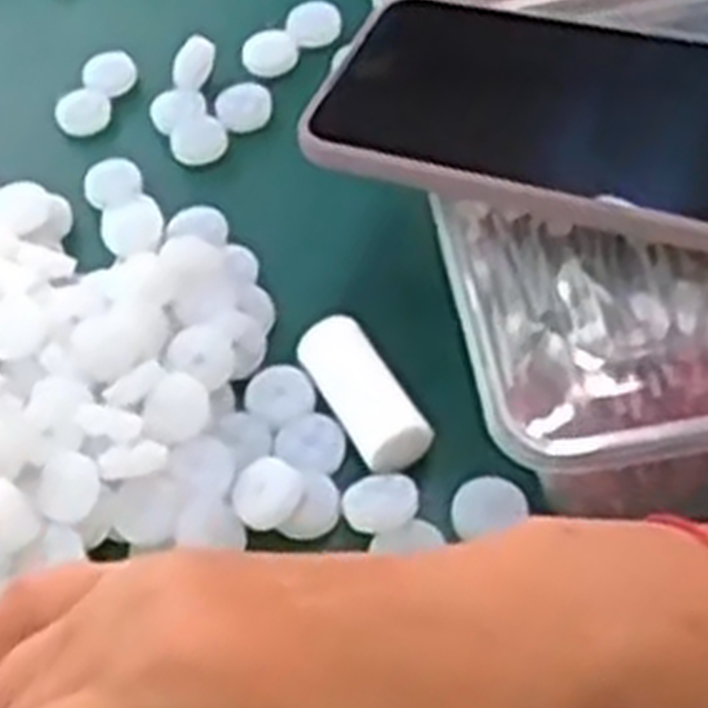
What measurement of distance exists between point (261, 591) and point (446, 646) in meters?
0.036

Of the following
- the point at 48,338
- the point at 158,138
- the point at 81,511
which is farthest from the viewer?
the point at 158,138

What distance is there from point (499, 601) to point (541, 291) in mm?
142

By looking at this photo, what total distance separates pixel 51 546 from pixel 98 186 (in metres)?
0.161

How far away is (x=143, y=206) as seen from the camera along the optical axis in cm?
50.8

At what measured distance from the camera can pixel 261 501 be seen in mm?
421

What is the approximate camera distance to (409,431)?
1.402 feet

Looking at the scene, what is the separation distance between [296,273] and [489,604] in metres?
0.234

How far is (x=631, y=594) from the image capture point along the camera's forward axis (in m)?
0.301

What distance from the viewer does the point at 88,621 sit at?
286 millimetres

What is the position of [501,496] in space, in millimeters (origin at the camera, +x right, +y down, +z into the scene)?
(40, 39, 413)

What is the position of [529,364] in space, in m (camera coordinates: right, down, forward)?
(0.046, 0.003, 0.403)

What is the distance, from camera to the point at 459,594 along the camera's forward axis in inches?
11.27

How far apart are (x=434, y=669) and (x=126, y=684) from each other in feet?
0.186

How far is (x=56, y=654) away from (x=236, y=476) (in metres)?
0.149

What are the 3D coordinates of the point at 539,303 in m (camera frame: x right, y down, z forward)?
(0.050, -0.014, 0.412)

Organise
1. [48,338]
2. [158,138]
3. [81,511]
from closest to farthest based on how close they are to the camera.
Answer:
[81,511] < [48,338] < [158,138]

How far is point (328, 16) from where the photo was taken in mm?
571

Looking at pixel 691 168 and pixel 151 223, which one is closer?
pixel 691 168

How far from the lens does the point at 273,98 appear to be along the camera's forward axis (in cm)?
54.9

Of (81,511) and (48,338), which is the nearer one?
(81,511)

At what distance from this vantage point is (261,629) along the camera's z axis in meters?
0.268
